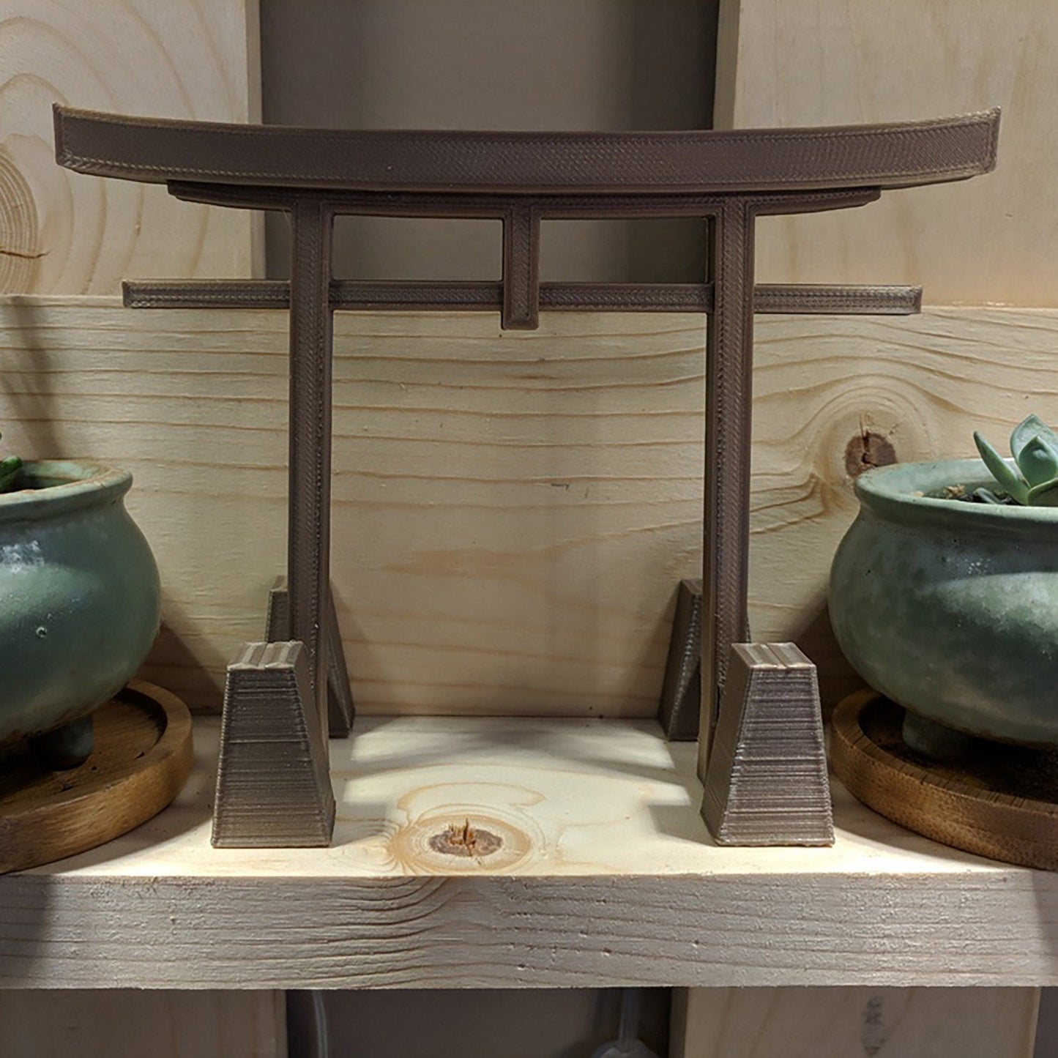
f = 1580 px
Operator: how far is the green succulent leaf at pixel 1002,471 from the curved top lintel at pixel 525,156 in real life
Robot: I get 109 millimetres.
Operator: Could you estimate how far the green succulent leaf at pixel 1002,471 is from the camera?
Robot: 302 millimetres from the camera.
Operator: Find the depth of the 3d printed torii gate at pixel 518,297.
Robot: I'd say 298 millimetres.
